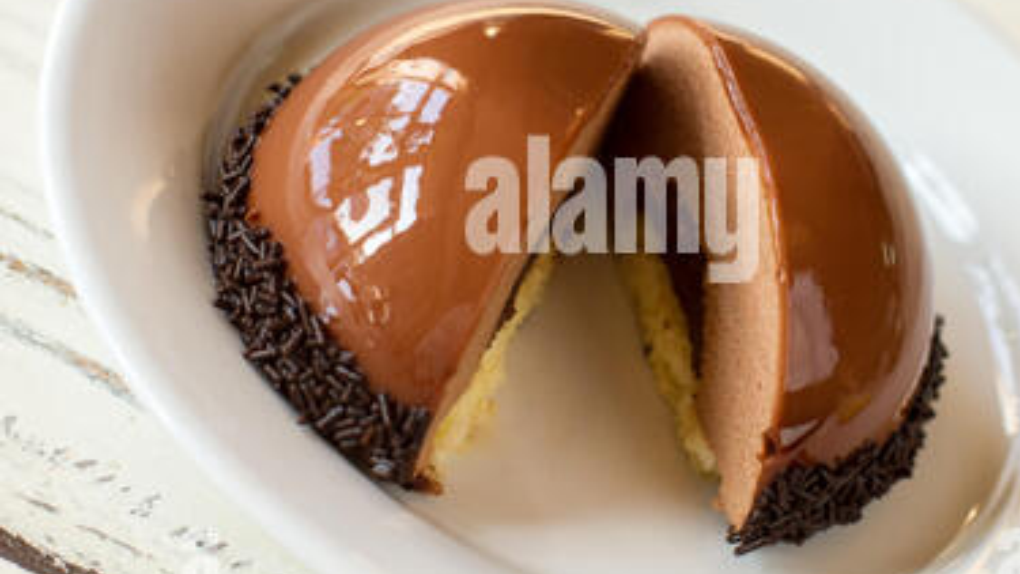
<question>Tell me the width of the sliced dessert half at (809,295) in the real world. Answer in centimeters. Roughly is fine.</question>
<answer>Looks like 3cm.</answer>
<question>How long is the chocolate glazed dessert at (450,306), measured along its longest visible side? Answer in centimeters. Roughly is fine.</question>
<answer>It's 8cm long.</answer>
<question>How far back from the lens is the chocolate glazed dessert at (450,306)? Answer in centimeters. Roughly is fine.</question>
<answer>It's about 21cm away.</answer>
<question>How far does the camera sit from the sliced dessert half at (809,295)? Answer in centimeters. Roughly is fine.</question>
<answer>Depth: 22cm.</answer>
